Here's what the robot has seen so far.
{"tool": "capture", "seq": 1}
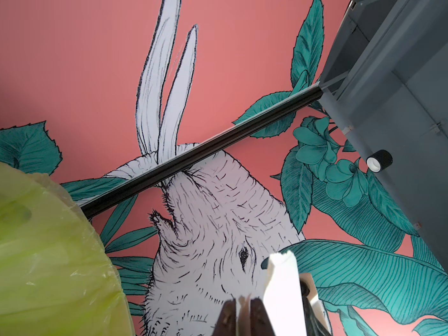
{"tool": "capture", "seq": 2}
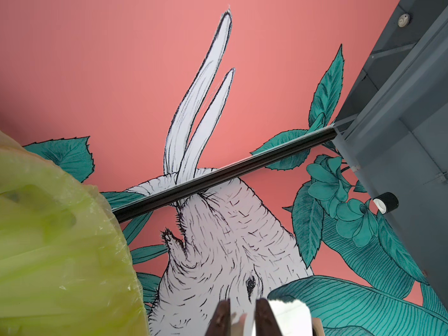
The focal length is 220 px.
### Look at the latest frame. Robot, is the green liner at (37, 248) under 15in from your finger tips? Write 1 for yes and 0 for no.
1

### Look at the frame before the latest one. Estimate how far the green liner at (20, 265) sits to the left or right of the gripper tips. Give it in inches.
Estimate: 9.7in to the left.

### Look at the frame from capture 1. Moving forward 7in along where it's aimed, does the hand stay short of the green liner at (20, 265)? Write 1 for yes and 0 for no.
0

